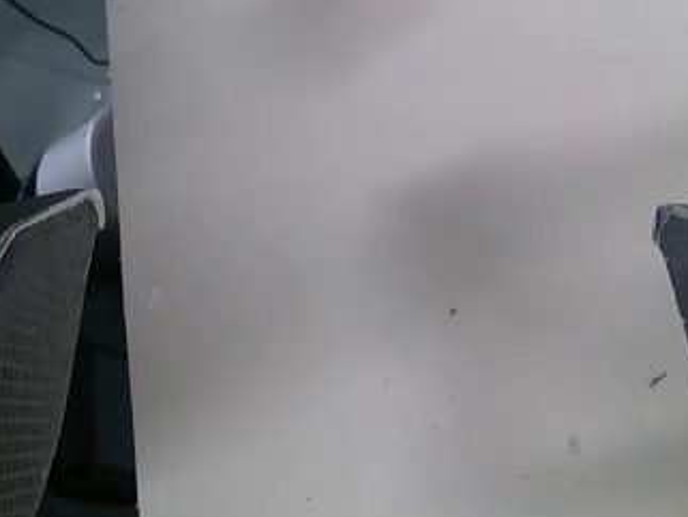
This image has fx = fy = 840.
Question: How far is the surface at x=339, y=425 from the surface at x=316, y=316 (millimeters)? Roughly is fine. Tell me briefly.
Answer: 22 mm

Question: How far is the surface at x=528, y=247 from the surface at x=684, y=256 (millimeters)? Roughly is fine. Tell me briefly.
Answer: 44 mm

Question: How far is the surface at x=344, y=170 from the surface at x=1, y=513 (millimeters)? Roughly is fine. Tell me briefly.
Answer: 109 mm

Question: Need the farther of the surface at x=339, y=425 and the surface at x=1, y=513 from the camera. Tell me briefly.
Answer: The surface at x=339, y=425 is further.

